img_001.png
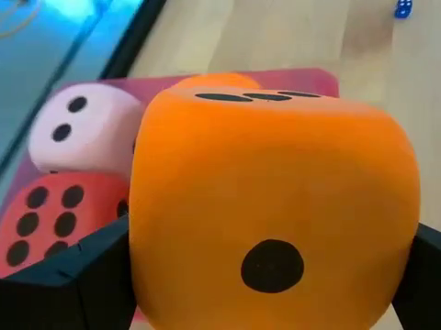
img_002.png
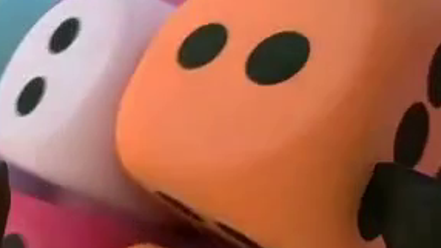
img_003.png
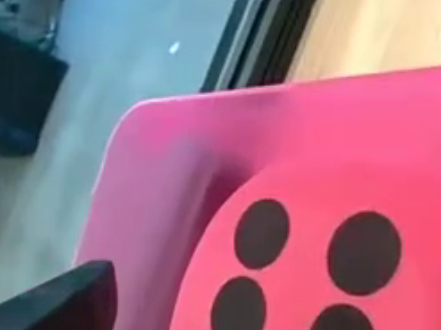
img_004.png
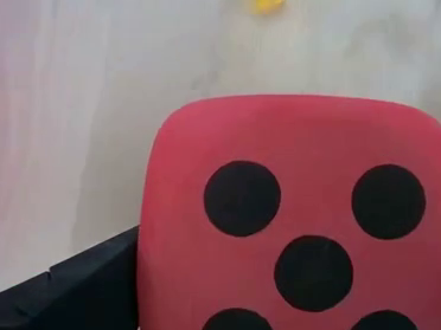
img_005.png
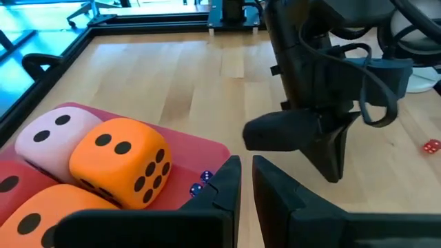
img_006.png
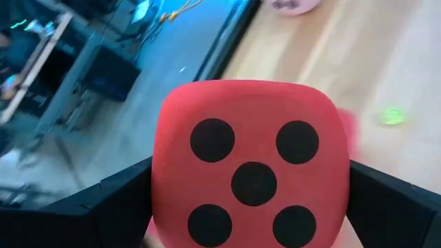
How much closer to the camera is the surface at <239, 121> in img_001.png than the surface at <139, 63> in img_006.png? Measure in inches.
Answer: 100.3 inches.
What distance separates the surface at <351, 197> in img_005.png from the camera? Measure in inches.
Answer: Roughly 10.5 inches.
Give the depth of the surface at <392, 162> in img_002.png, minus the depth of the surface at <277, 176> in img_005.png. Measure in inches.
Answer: 1.2 inches.
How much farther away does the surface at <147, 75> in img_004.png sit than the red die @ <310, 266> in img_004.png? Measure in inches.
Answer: Roughly 3.9 inches.
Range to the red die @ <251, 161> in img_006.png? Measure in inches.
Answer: Roughly 3.4 inches.
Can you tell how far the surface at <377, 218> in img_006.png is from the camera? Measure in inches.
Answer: Roughly 3.0 inches.
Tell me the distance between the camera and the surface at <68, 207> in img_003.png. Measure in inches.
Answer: Roughly 86.1 inches.
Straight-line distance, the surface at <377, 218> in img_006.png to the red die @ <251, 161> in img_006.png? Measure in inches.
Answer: Roughly 1.9 inches.
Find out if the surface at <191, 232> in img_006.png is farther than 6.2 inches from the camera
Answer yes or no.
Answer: No.
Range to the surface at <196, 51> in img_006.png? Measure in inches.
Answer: Roughly 79.2 inches.
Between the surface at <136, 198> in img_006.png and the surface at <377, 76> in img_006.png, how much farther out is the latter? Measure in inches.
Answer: Roughly 7.3 inches.
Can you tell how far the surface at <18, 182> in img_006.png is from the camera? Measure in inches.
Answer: Roughly 112.0 inches.
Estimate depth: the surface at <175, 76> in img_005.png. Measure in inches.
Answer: Roughly 17.3 inches.
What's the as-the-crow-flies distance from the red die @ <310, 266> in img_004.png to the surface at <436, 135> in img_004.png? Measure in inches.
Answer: Roughly 1.6 inches.
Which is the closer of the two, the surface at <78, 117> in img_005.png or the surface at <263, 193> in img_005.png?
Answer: The surface at <263, 193> in img_005.png.
